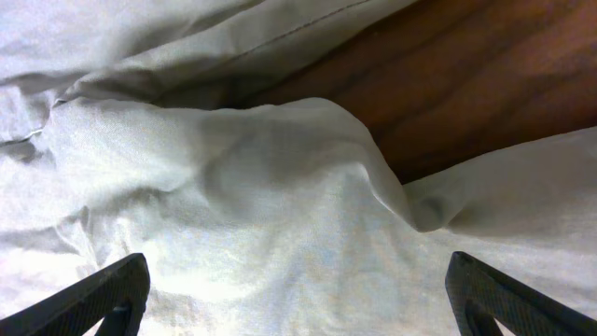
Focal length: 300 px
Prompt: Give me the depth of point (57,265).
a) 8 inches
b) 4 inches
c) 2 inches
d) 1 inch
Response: a) 8 inches

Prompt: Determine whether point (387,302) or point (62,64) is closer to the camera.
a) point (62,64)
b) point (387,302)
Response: b) point (387,302)

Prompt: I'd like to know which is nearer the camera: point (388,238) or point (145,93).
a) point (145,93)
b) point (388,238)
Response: b) point (388,238)

